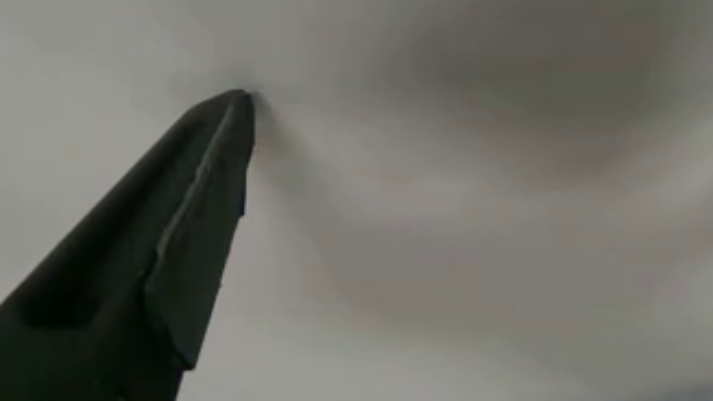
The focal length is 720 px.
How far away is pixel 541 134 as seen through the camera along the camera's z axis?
0.504 ft

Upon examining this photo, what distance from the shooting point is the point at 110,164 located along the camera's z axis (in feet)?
0.531

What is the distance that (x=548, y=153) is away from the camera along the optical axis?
16.0 centimetres

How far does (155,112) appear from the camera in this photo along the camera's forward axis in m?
0.149

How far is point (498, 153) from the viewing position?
160 millimetres

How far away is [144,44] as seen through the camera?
5.19 inches
